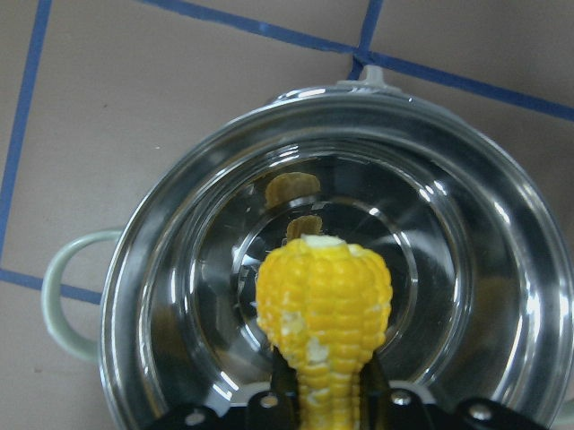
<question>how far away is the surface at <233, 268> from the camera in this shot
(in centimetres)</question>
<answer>29.5 centimeters</answer>
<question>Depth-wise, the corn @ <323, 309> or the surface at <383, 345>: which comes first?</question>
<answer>The corn @ <323, 309></answer>
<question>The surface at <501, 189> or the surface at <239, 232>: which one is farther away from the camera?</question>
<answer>The surface at <239, 232></answer>
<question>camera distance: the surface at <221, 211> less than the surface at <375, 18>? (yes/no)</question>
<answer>Yes</answer>
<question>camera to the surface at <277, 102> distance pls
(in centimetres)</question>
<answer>19.8 centimeters</answer>
